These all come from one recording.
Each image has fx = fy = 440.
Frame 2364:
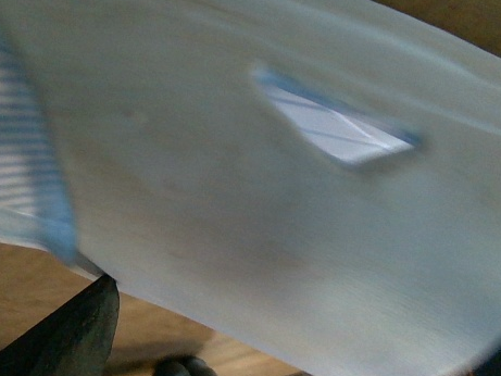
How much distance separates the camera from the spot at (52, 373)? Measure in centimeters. 7.1
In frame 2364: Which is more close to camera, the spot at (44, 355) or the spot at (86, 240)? spot at (44, 355)
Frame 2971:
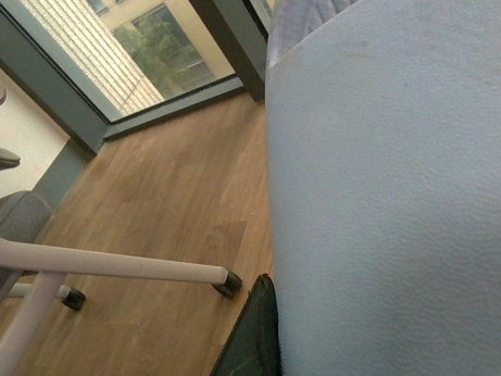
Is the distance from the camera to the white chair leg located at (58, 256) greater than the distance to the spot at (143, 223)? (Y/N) N.
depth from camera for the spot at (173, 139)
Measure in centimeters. 150.8
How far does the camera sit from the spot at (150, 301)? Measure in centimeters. 94.2
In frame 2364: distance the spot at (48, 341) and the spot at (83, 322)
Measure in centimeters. 1.1
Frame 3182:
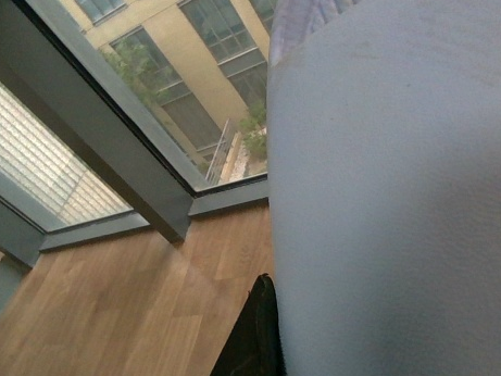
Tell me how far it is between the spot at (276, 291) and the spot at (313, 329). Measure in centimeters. 1.2
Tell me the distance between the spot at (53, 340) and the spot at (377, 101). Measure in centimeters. 137.4
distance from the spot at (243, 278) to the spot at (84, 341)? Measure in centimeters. 50.2
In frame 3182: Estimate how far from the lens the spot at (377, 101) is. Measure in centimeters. 7.1
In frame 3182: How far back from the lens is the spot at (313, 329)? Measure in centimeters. 7.2
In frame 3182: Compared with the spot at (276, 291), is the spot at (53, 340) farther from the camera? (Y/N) Y.
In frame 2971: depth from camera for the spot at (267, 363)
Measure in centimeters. 6.6
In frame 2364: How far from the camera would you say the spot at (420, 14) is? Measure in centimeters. 9.1
